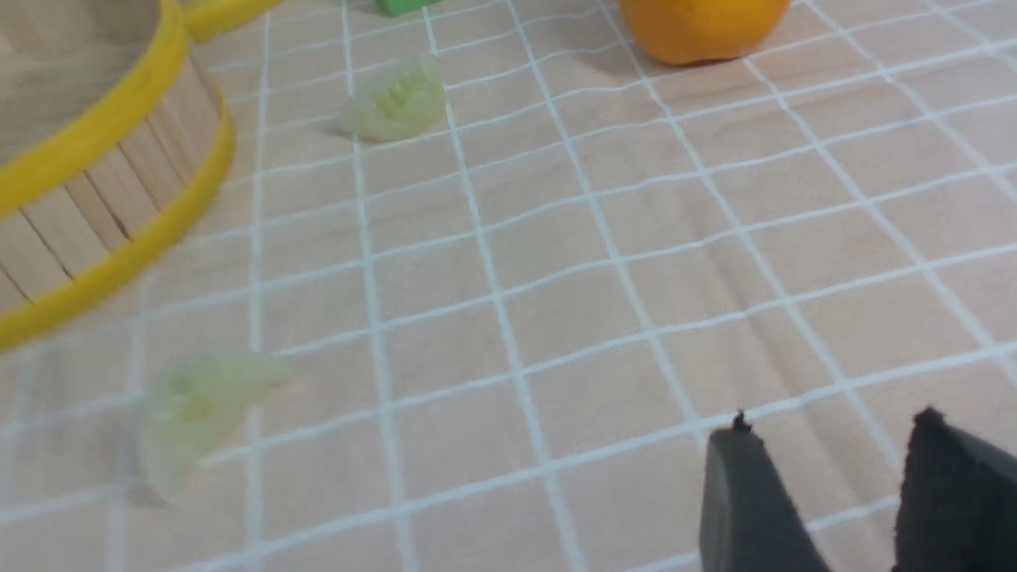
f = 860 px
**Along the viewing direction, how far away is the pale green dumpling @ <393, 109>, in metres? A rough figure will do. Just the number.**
0.41

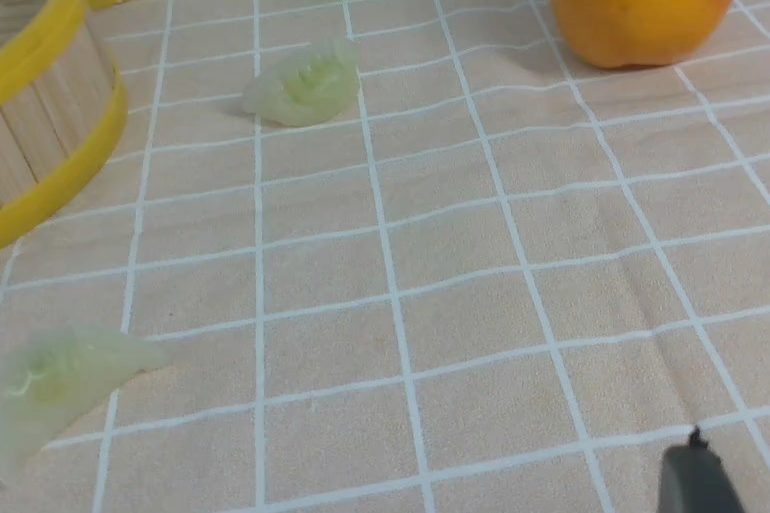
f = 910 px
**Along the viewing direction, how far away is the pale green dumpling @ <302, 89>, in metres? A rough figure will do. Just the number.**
0.41

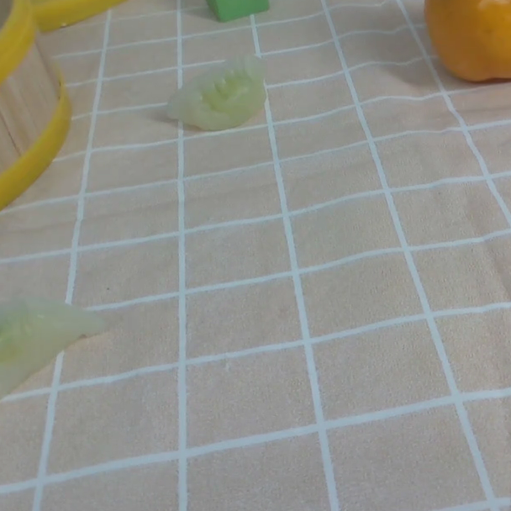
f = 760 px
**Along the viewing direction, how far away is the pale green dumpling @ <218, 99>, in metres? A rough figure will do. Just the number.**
0.40

